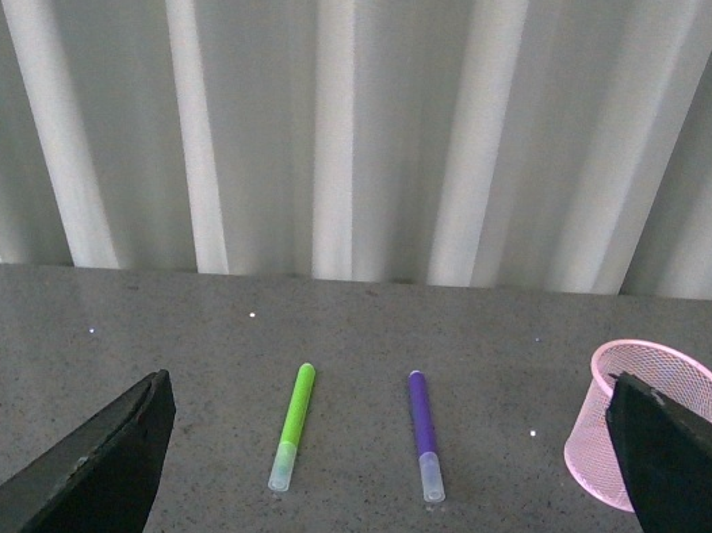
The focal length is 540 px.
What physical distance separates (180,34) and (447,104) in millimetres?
279

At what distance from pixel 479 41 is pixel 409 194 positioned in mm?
184

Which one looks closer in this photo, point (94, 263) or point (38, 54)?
point (38, 54)

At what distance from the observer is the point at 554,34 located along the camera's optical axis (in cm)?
53.8

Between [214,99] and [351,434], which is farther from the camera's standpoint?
[214,99]

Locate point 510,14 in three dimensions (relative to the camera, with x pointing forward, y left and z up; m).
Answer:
(0.504, -0.142, 0.232)

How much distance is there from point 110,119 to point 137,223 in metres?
0.13

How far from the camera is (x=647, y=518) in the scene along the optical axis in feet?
0.29

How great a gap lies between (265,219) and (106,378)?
10.25 inches

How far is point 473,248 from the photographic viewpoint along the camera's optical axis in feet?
2.11

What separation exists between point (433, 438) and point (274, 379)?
15.9 centimetres

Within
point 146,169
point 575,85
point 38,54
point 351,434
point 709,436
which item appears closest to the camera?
point 709,436

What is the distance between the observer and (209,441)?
437mm

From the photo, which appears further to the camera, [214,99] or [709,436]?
[214,99]

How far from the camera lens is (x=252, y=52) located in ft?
1.81

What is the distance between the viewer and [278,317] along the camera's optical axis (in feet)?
1.95

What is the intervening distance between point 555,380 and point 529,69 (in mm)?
307

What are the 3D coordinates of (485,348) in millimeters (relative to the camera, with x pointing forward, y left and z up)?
(568, -135, -86)

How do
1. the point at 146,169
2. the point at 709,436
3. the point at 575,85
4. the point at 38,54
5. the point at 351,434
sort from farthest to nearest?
the point at 146,169 → the point at 575,85 → the point at 38,54 → the point at 351,434 → the point at 709,436

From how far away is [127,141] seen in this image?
0.61 m

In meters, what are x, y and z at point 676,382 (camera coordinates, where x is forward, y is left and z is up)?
(0.419, -0.246, -0.089)

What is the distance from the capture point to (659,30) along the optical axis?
521 mm

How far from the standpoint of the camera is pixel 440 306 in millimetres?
634
